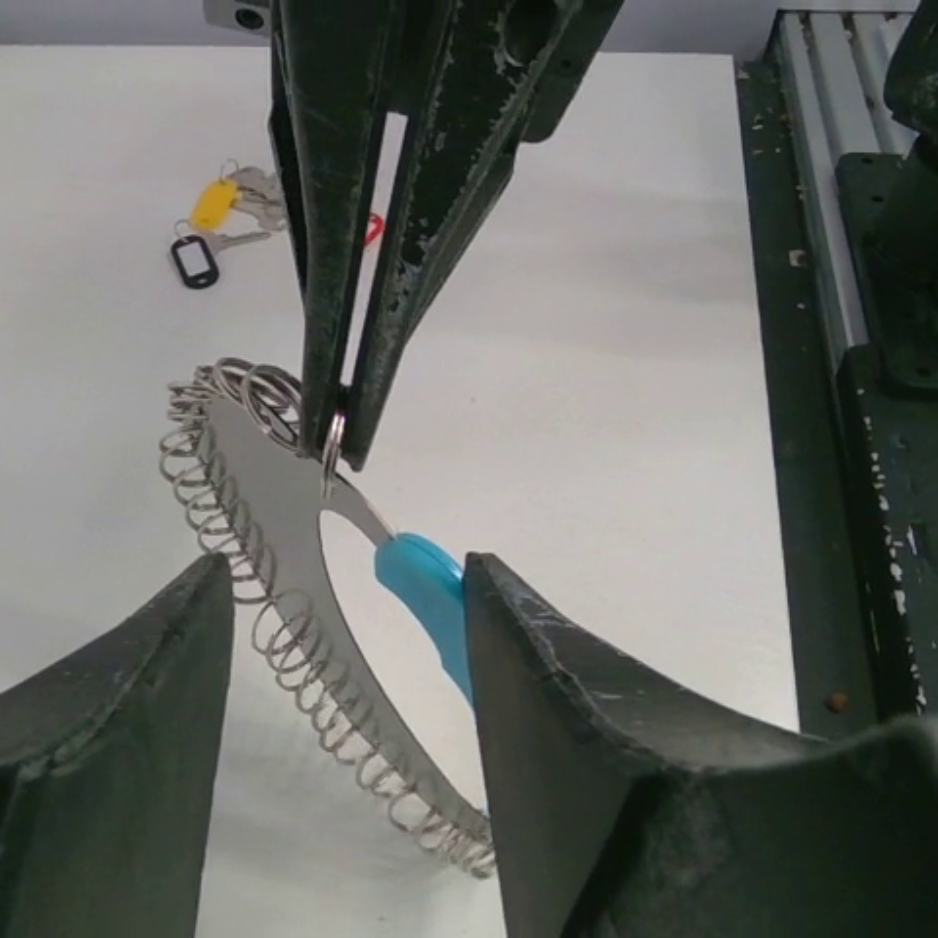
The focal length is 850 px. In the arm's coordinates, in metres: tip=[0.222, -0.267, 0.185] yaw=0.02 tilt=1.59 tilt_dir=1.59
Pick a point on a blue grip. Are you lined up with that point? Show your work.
Blue grip: pixel (417, 571)
Where the gripper would land if lowered straight down: (408, 863)
Error right in the picture ≈ 0.013 m
Error up in the picture ≈ 0.007 m
Picture right, in the arm's axes = (cos(yaw), sin(yaw)) = (cos(0.02), sin(0.02)) = (1.000, 0.020)
Picture up, in the arm's axes = (-sin(yaw), cos(yaw)) = (-0.020, 1.000)
Move = error right · picture right + error up · picture up = 0.013 · (1.000, 0.020) + 0.007 · (-0.020, 1.000) = (0.013, 0.007) m
Target = tip + move = (0.222, -0.267) + (0.013, 0.007) = (0.235, -0.260) m
Distance to move = √(0.013² + 0.007²) = 0.015 m
Lined up (within 0.02 m)? 0.015 < 0.02, so yes
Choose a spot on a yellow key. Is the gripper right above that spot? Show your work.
Yellow key: pixel (215, 200)
Where the gripper would land if lowered straight down: (408, 863)
Error right in the picture ≈ -0.105 m
Error up in the picture ≈ 0.405 m
Picture right, in the arm's axes = (cos(yaw), sin(yaw)) = (cos(0.02), sin(0.02)) = (1.000, 0.020)
Picture up, in the arm's axes = (-sin(yaw), cos(yaw)) = (-0.020, 1.000)
Move = error right · picture right + error up · picture up = -0.105 · (1.000, 0.020) + 0.405 · (-0.020, 1.000) = (-0.113, 0.403) m
Target = tip + move = (0.222, -0.267) + (-0.113, 0.403) = (0.109, 0.136) m
Distance to move = √((-0.113)² + 0.403²) = 0.419 m
Lined up (within 0.02 m)? 0.419 ≥ 0.02, so no
